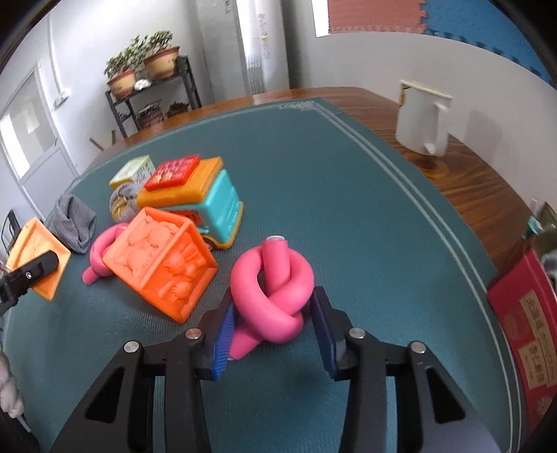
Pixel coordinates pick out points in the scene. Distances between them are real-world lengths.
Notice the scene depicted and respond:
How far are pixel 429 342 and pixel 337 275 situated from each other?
3.35 inches

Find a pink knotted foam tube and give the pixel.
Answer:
(270, 291)

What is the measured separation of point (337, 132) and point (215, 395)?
0.360 m

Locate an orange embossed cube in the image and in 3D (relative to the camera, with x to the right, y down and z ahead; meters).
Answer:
[162, 265], at (-0.063, 0.017, 0.110)

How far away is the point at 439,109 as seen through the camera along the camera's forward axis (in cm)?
19.7

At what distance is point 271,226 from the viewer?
18.9cm

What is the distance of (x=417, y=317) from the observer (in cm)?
11.6

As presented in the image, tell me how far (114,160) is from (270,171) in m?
0.464

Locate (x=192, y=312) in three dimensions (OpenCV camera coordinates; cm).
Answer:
(-5.9, 5.5, 14.1)

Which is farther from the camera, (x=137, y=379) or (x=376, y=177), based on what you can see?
(x=376, y=177)

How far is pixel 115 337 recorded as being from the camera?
131 mm

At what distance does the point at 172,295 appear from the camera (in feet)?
0.389

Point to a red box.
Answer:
(531, 324)

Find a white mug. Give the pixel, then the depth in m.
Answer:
(423, 118), 0.215 m

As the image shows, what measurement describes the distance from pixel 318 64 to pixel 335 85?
8.29 inches

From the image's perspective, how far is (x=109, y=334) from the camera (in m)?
0.132

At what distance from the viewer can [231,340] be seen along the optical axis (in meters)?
0.097

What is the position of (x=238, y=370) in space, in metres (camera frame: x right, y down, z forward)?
(-0.022, 0.082, 0.111)

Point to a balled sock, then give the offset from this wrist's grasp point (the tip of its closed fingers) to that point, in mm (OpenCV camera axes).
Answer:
(122, 204), offset (-171, -72, 67)

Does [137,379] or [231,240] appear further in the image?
[231,240]

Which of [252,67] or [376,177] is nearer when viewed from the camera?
[376,177]

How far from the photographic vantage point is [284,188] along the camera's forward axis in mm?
223
